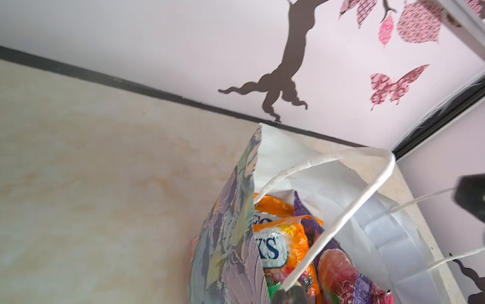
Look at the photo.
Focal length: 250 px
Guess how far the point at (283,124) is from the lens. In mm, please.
712 mm.

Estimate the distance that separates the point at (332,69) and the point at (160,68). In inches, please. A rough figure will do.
16 in.

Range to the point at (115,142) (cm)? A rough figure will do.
45 cm.

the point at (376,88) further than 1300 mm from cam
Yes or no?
No.

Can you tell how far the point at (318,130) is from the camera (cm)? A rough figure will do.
75 cm.

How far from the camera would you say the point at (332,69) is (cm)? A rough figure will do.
60 cm.

